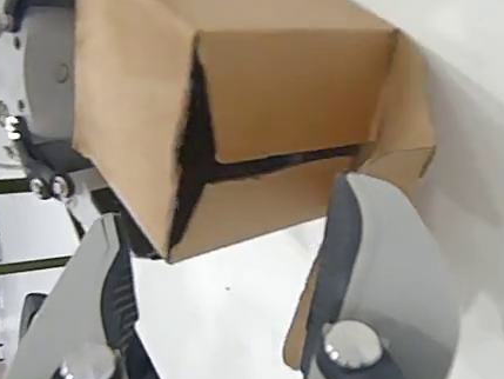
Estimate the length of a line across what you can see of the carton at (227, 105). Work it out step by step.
Actual size ≈ 12.8 cm
Edge pixels: (76, 104), (428, 108)
Size in pixels = √((428 - 76)² + (108 - 104)²) = 352 px
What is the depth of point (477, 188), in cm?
16.7
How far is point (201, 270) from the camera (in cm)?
37.8
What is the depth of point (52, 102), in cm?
23.9
